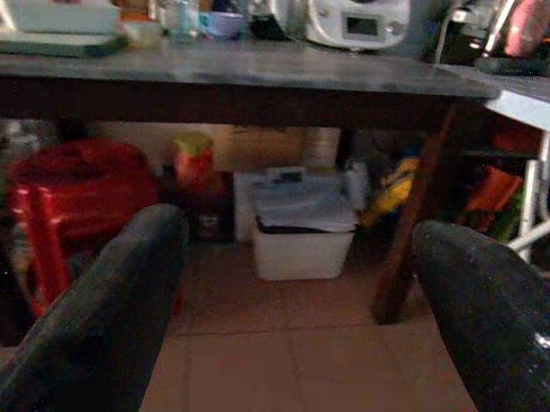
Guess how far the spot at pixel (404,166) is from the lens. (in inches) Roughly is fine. 43 inches
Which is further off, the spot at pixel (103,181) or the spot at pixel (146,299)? the spot at pixel (103,181)
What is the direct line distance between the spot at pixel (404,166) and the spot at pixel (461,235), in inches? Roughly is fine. 43 inches
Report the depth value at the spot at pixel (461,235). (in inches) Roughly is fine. 3 inches
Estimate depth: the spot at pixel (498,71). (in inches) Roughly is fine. 33 inches
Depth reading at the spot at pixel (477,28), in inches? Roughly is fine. 40 inches
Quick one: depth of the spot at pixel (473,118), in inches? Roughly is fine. 28 inches
